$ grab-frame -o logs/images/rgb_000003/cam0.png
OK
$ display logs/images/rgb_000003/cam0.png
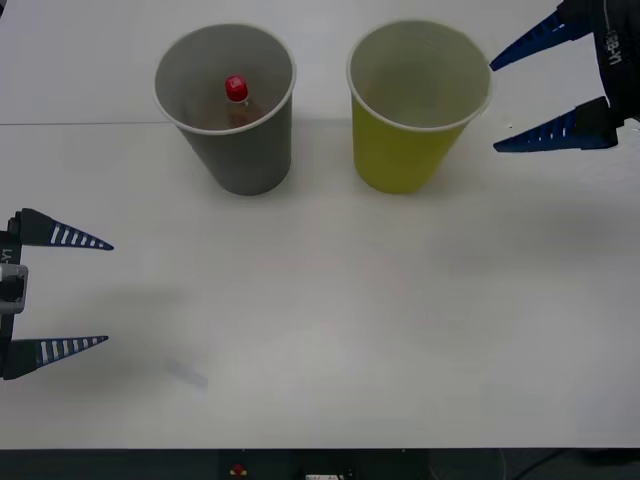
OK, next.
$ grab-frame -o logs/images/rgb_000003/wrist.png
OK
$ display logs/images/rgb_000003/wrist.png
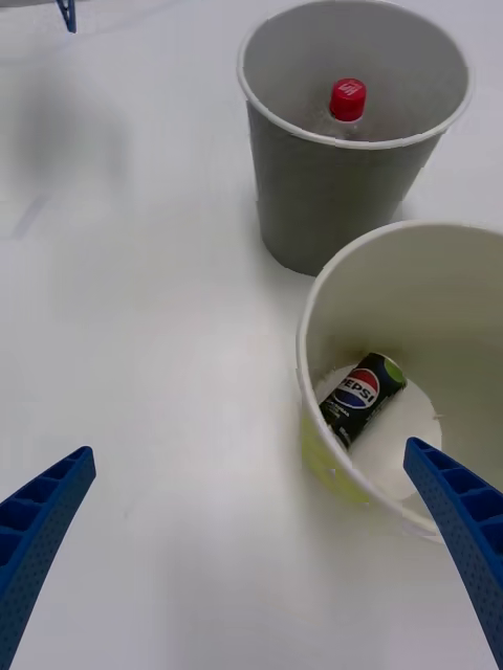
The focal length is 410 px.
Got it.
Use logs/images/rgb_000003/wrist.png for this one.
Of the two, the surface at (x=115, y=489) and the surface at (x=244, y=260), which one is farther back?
The surface at (x=244, y=260) is more distant.
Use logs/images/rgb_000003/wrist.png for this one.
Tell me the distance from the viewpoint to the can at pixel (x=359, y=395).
Roughly 42.0 cm.
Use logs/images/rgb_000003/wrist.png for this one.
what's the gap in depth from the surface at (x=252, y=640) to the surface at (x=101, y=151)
My estimate is 23.8 cm.
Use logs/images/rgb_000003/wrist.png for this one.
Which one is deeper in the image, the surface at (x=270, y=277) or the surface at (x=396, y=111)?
It's the surface at (x=270, y=277).
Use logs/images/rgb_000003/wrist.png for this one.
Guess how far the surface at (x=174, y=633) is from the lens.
The camera is 36.9 cm from the surface at (x=174, y=633).
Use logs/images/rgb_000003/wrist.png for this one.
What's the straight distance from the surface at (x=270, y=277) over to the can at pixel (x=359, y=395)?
Around 19.2 cm, point to point.
